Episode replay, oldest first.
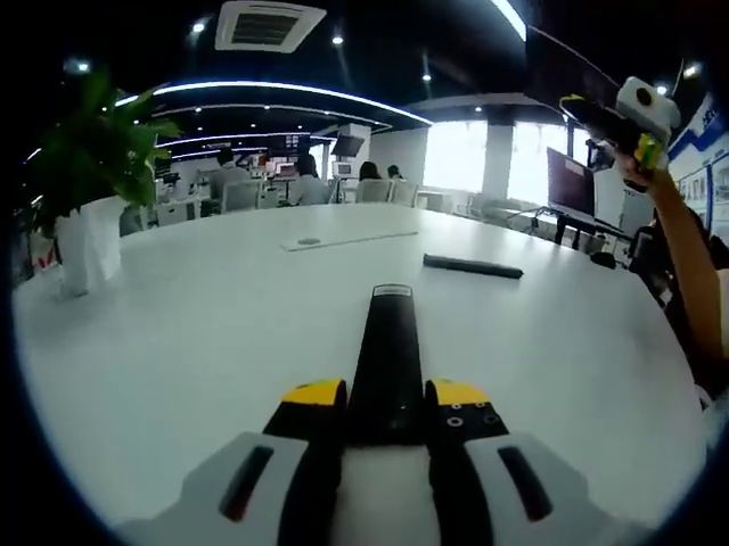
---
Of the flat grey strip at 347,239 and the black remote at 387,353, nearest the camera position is the black remote.
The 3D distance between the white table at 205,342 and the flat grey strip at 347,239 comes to 12.8 inches.
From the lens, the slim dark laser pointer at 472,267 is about 12.3 inches away.
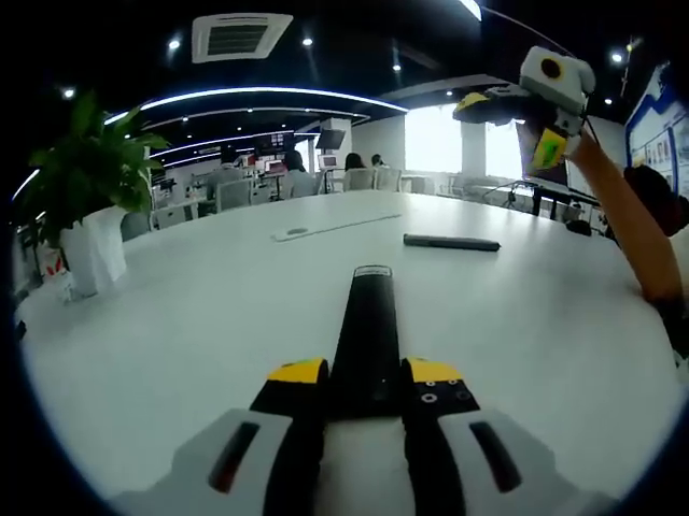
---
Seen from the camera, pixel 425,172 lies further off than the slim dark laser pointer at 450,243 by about 173.5 inches.
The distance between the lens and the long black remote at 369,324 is 5.6 inches.
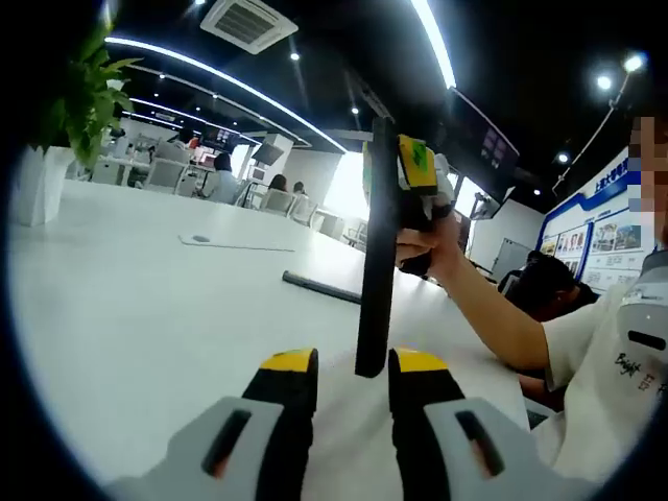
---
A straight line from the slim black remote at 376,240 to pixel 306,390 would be 2.9 inches long.
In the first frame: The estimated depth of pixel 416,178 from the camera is 206.3 inches.
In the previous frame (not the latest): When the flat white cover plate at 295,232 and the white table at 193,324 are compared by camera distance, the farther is the flat white cover plate.
